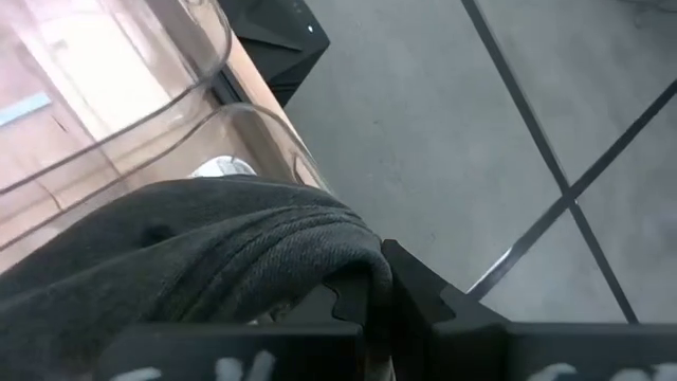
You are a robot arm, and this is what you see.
- Give me the range from the camera to the spot at x=87, y=193.
- roughly 0.8 feet
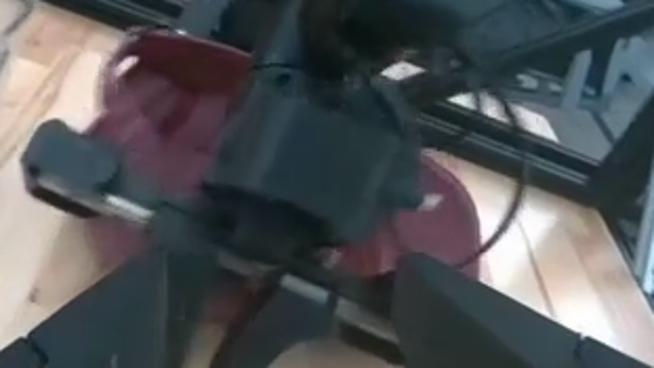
- Give me the range from the camera to the spot at x=448, y=202.
- roughly 1.5 feet
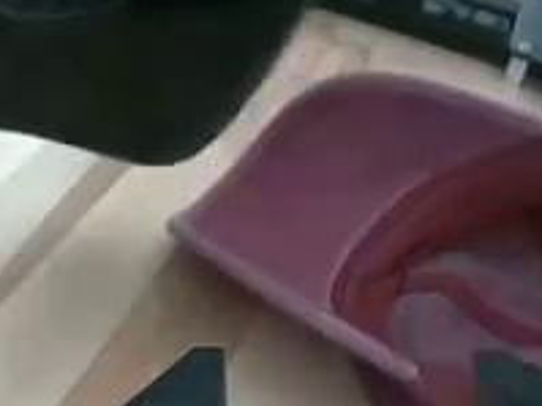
- Give me the range from the camera to the spot at x=393, y=102.
- roughly 1.3 feet
